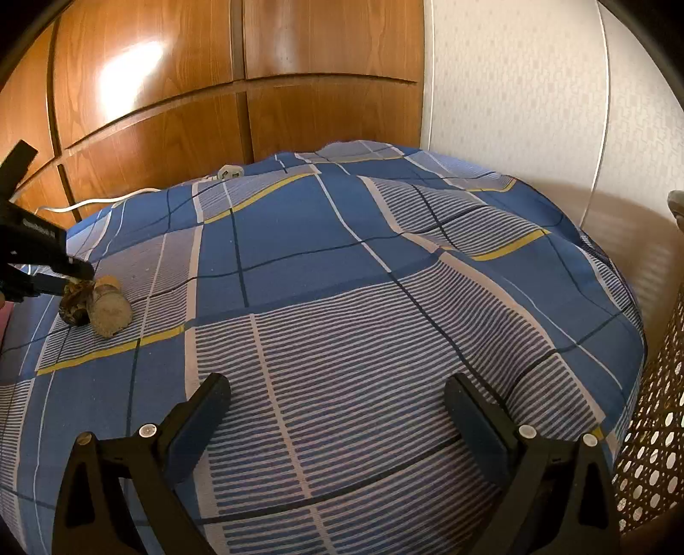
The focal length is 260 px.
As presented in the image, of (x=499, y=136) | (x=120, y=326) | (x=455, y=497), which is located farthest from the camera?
(x=499, y=136)

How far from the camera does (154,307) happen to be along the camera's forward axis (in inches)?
6.07

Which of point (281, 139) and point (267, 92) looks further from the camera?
point (281, 139)

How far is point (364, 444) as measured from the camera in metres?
0.09

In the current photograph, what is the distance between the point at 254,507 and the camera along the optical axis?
0.07 m

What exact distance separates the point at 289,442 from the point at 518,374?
100 millimetres

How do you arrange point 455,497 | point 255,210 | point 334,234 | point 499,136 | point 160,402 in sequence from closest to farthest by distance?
1. point 455,497
2. point 160,402
3. point 334,234
4. point 255,210
5. point 499,136

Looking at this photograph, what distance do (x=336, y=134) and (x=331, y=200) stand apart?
319mm

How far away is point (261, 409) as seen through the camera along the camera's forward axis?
0.10 meters

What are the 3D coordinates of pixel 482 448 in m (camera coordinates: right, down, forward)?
(0.048, 0.050, 0.066)

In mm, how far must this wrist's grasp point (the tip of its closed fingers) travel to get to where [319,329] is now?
24

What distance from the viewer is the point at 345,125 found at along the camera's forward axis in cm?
44.7

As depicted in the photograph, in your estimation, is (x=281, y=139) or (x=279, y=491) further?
(x=281, y=139)

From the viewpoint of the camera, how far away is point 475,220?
0.20 meters

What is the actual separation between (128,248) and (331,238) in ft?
0.75

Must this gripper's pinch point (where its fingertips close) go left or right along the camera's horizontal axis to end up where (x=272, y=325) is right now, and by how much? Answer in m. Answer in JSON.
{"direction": "left", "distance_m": 0.036}

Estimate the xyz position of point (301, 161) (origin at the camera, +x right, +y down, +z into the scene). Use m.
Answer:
(-0.056, -0.225, 0.390)

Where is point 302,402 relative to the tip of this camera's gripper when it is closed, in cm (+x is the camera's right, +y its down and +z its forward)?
(-1.6, 0.9, -2.3)

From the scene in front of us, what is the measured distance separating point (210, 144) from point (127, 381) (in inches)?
17.06

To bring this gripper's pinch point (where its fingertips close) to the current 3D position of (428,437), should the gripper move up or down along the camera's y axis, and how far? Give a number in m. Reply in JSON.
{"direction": "down", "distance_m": 0.019}

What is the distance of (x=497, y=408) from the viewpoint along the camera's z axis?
0.07 metres

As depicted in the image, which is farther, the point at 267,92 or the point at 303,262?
the point at 267,92

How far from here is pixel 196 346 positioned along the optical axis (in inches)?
5.07

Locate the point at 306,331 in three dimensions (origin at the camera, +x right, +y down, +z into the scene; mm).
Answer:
(-16, 18, 138)

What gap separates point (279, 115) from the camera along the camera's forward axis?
1.280 ft

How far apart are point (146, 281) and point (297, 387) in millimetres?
165

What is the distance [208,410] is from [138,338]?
0.10 metres
